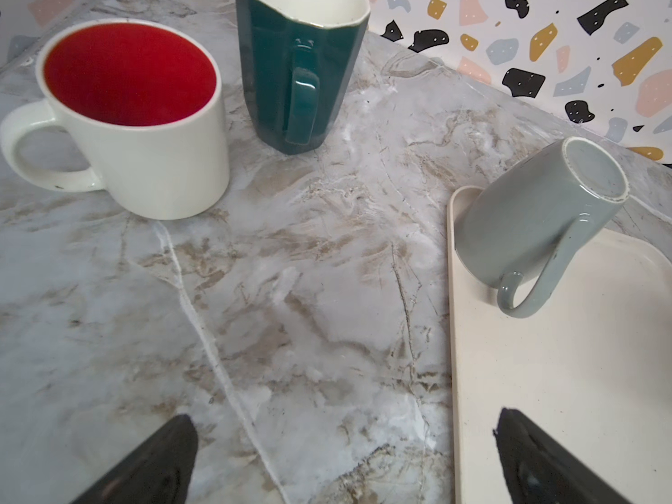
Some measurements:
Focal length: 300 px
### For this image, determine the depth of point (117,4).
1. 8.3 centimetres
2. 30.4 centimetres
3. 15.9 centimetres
2

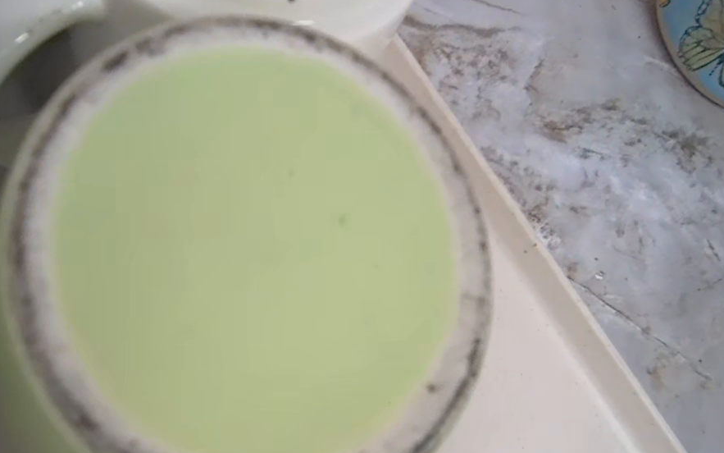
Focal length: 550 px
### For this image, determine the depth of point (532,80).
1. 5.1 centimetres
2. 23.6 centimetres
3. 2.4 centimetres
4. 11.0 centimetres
2

